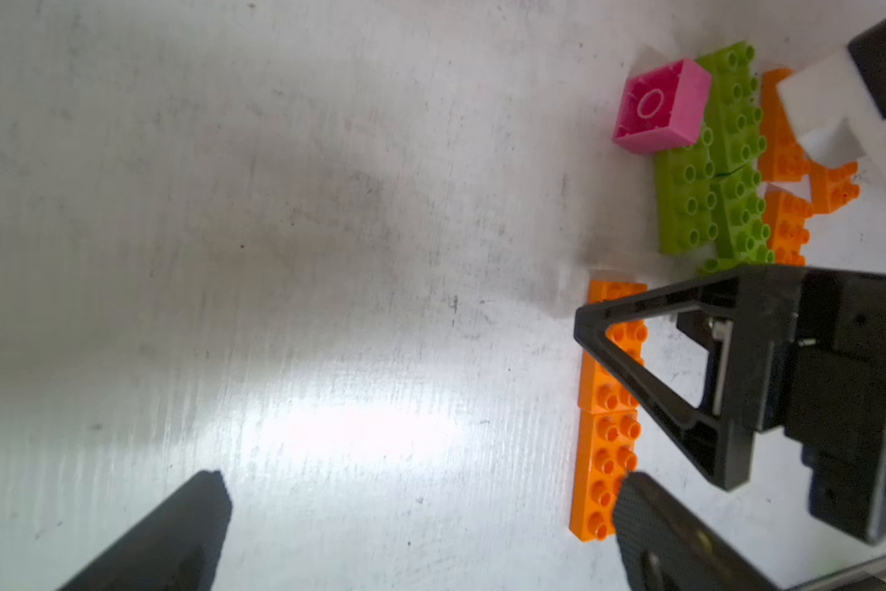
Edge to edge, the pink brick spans 1.5 inches.
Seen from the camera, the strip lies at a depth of 8.0 inches.
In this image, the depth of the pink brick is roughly 7.4 inches.
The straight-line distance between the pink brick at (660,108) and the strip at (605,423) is 5.7 inches.
